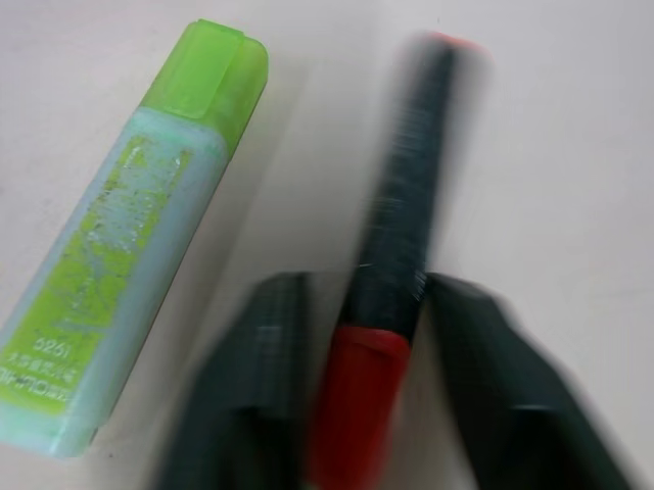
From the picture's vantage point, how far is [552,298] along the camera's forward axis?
10.9cm

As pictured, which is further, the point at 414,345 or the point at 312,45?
the point at 312,45

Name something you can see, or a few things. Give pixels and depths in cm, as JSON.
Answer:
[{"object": "highlighter", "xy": [122, 256], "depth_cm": 8.5}, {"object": "red marker", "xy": [392, 276], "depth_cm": 8.9}]

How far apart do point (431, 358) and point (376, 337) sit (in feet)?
0.07

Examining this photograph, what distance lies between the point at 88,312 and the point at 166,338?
0.065ft

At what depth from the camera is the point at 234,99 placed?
10.8 cm

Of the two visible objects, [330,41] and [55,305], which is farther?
[330,41]

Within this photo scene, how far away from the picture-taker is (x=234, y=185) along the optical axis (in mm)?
112

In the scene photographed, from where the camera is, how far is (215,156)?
10.2 cm

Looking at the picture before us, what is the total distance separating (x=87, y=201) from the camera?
0.09 meters

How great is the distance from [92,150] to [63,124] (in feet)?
0.04

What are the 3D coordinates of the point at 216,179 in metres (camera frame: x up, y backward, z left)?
(0.017, -0.104, 0.027)

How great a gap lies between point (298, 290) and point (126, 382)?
0.138ft

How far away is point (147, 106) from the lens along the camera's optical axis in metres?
0.10

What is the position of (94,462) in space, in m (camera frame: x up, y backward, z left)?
(-0.046, -0.083, 0.048)

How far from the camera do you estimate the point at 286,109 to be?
0.407 feet

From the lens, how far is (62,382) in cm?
7.4

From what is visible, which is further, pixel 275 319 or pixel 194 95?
pixel 194 95
